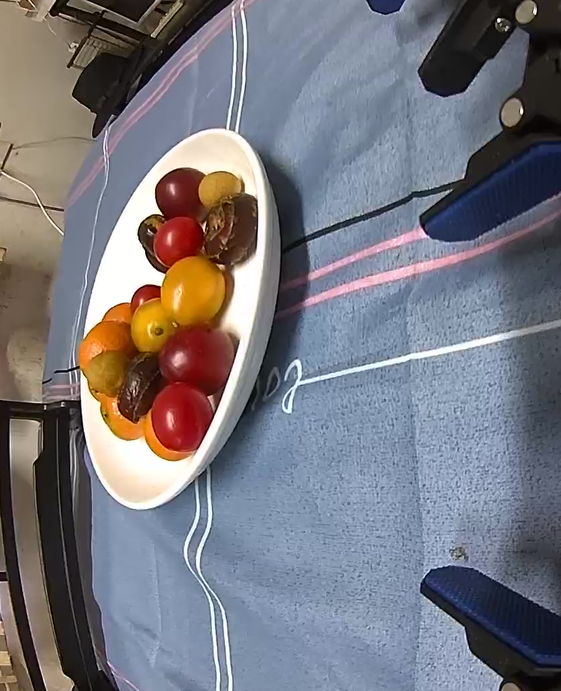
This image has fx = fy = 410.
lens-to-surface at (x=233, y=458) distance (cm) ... 21.6
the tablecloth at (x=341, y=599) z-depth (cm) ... 15.1
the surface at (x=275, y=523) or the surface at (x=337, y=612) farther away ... surface at (x=275, y=523)
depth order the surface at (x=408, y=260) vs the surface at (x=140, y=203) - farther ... surface at (x=140, y=203)
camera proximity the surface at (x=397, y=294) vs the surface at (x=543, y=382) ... surface at (x=543, y=382)
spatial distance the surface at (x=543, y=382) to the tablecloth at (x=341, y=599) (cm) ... 12.1
